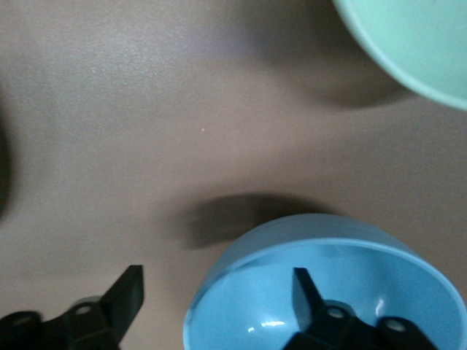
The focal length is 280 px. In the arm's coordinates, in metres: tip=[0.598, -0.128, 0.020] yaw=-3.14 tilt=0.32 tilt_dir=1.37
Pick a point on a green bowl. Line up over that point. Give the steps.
Green bowl: at (416, 38)
Going straight down, the gripper lands at: (218, 284)
Gap right in the image: about 0.082 m
Gap up in the image: about 0.128 m
Image right, in the arm's axes = (cos(yaw), sin(yaw)) = (cos(-3.14), sin(-3.14)) = (-1.000, -0.002)
Image up, in the arm's axes = (-sin(yaw), cos(yaw)) = (0.002, -1.000)
Move = gap right * image right + gap up * image up = 0.082 * (-1.000, -0.002) + 0.128 * (0.002, -1.000) = (-0.082, -0.128) m
Target = tip + move = (0.598, -0.128) + (-0.082, -0.128) = (0.516, -0.256) m
Distance to move = sqrt((-0.082)^2 + (-0.128)^2) = 0.152 m
Lined up already (within 0.02 m)? 0.152 >= 0.02, so no
